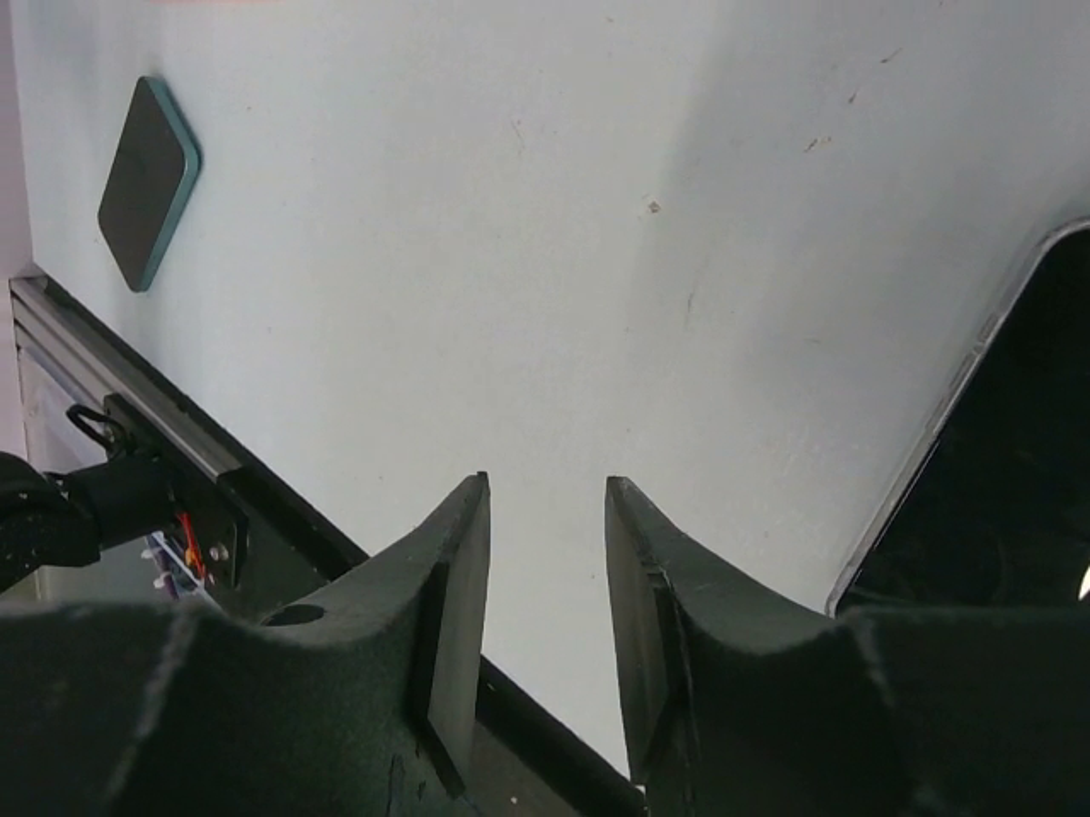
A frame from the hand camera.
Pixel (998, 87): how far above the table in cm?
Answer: 0.0 centimeters.
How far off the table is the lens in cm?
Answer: 22.6 centimeters.
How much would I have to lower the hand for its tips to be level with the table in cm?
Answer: 11.4 centimeters.
